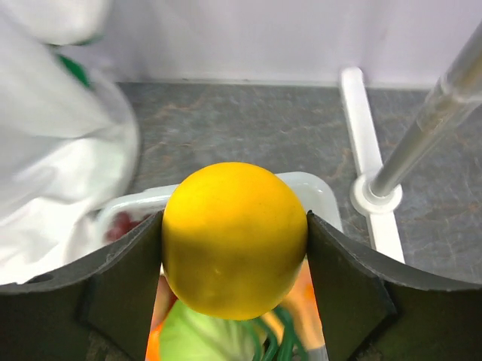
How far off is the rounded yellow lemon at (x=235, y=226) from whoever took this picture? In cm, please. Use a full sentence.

The z-distance from the camera to the rounded yellow lemon at (x=235, y=226) is 11.8 cm.

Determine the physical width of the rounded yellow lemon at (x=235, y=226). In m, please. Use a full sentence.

Measured across, the rounded yellow lemon at (x=235, y=226) comes to 0.063 m.

